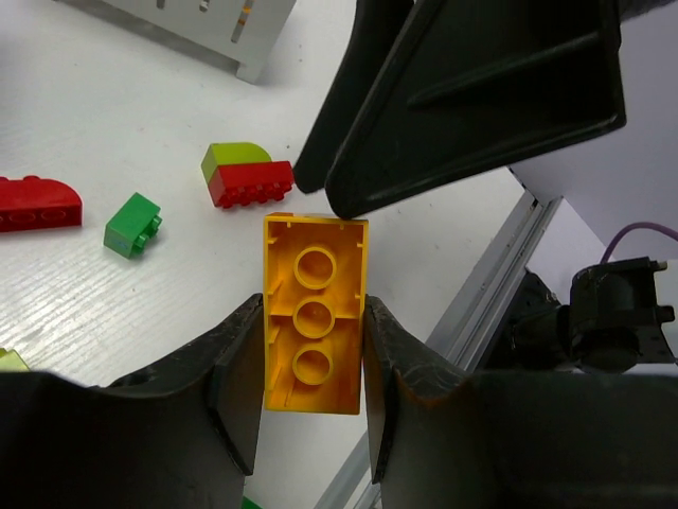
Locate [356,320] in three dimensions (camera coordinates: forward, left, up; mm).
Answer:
(129, -8, -19)

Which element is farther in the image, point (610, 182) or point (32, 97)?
point (610, 182)

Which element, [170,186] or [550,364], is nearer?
[170,186]

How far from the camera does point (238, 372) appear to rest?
96mm

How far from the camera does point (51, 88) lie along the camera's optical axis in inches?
11.97

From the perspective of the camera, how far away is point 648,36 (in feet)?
1.535

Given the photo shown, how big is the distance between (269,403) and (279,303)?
0.031 m

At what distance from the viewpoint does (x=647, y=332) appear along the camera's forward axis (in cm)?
31.4

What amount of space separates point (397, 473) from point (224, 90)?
38.5 centimetres

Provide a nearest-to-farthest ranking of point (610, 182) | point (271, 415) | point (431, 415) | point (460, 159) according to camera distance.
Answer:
point (431, 415) → point (460, 159) → point (271, 415) → point (610, 182)

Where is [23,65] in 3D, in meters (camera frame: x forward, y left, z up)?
(0.300, 0.224, 0.141)

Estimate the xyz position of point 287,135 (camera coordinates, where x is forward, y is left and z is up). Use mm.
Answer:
(402, 42, 119)

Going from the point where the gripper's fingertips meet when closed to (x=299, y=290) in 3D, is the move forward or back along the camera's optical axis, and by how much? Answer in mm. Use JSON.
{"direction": "back", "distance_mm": 19}

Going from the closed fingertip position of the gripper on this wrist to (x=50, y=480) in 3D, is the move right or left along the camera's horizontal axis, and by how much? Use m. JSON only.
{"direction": "left", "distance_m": 0.021}

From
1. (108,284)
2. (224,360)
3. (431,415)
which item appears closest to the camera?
(431,415)

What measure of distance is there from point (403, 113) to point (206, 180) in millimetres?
256

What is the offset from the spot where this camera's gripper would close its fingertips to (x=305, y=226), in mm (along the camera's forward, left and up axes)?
(-20, 3, 27)

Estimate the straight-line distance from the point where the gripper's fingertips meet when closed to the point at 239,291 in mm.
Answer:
183

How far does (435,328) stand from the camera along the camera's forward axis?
0.407 metres

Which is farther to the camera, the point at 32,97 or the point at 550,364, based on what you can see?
the point at 550,364

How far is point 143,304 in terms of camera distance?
0.926 feet

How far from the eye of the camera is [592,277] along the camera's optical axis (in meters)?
0.360

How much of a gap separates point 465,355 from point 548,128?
1.090 ft

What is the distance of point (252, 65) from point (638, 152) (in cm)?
49.9

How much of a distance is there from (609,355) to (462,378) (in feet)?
1.098

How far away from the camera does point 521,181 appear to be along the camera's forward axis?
2.063 ft

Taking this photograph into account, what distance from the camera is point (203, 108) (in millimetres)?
365
